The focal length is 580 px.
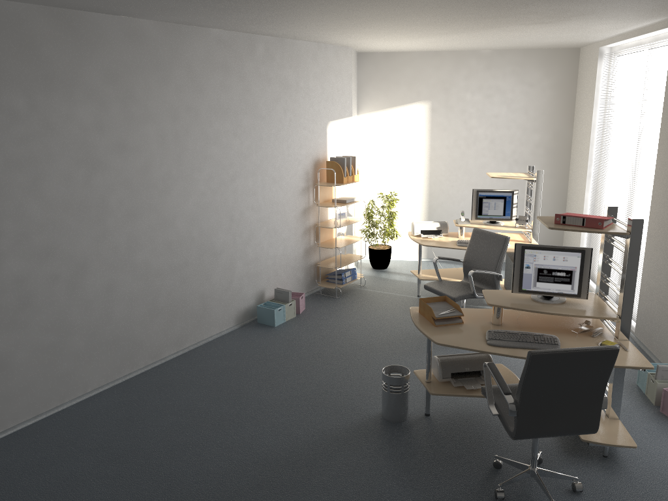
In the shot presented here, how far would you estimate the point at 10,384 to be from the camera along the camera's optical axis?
165 inches

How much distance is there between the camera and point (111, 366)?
4906 mm

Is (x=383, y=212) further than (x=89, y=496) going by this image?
Yes

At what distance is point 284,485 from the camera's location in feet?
11.8

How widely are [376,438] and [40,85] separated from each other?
345 cm

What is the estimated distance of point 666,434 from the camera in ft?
13.5

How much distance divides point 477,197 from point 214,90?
128 inches

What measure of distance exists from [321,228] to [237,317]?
1.66 m

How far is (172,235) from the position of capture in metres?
5.28

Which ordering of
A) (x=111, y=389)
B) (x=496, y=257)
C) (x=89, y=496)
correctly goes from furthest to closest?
(x=496, y=257) > (x=111, y=389) > (x=89, y=496)

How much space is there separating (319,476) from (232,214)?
3.01 metres

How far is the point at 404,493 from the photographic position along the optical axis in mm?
3520

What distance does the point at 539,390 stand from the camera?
123 inches

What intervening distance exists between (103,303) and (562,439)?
3682mm

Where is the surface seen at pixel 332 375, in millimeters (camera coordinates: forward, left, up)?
(5059, 14, -1093)

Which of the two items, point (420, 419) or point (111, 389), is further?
point (111, 389)

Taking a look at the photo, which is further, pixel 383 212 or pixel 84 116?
pixel 383 212

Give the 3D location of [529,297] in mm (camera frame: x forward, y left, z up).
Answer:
(4295, -1451, -351)

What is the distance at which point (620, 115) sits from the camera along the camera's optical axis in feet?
21.2

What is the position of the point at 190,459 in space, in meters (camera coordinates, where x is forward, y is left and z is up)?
(3.88, 0.96, -1.40)

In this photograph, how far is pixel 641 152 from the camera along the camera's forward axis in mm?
5850

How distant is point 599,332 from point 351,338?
2.50 meters

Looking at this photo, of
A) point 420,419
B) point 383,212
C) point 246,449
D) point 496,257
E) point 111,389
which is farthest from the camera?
point 383,212
